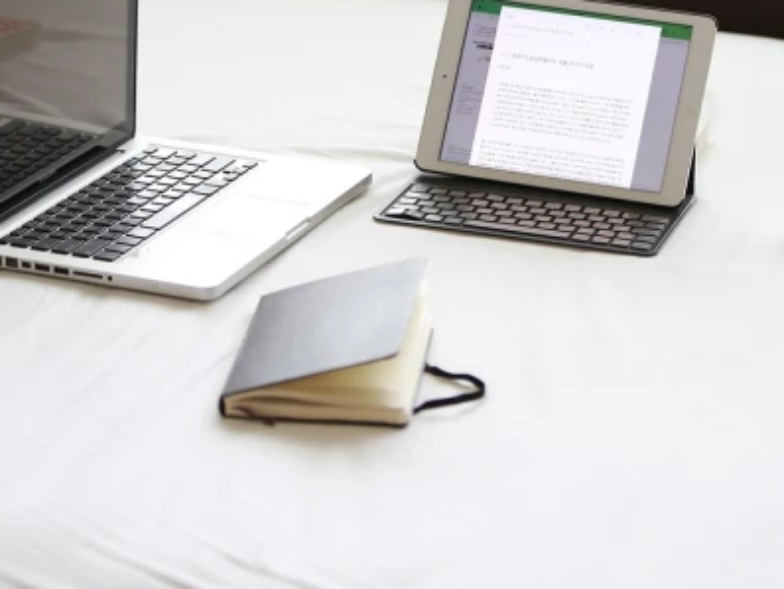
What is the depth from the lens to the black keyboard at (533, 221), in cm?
172.5
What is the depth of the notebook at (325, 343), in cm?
134.7
